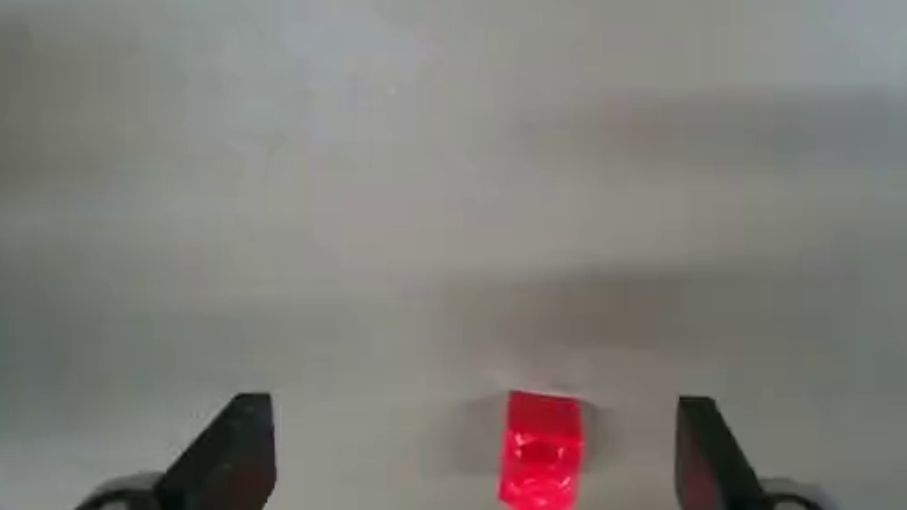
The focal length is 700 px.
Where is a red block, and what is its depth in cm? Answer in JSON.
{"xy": [542, 424], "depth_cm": 28.0}
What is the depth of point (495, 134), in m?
0.29
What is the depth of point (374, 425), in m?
0.31
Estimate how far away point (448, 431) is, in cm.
30.8
